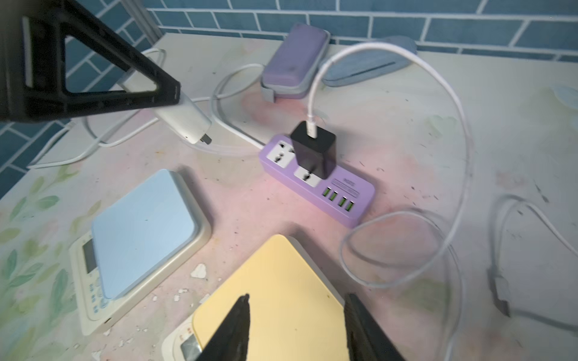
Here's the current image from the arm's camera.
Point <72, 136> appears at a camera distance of 44.8 centimeters.
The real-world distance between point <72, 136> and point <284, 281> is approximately 56.9 centimeters.
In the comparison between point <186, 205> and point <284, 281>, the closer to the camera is point <284, 281>.
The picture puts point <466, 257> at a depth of 21.6 centimeters.
